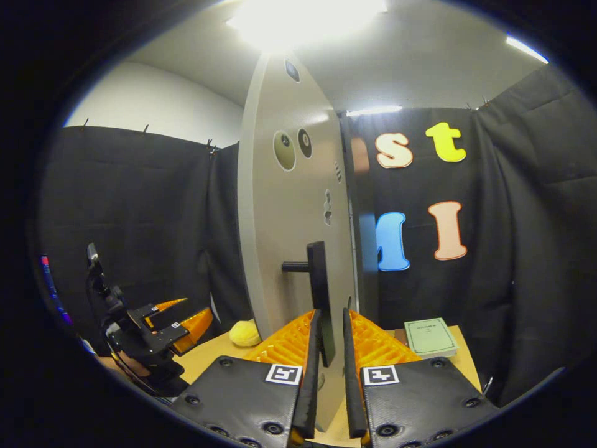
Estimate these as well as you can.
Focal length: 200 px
Relative to the camera, the spot at <174, 224> sits at a depth of 83 centimeters.
Relative to the camera, the spot at <262, 325> sits at a depth of 11 centimeters.
Relative to the camera, the spot at <461, 310> sits at a depth of 59 centimeters.
Relative to the camera, the spot at <233, 274> sits at a depth of 83 centimeters.
Relative to the camera, the spot at <278, 212> sits at a depth of 15 centimeters.
Relative to the camera, the spot at <453, 174> sits at a depth of 66 centimeters.
Measured in 3D, the distance from the spot at <174, 224> to the spot at <453, 174> is 132 centimeters.
The picture puts the spot at <366, 89> at a depth of 91 centimeters.
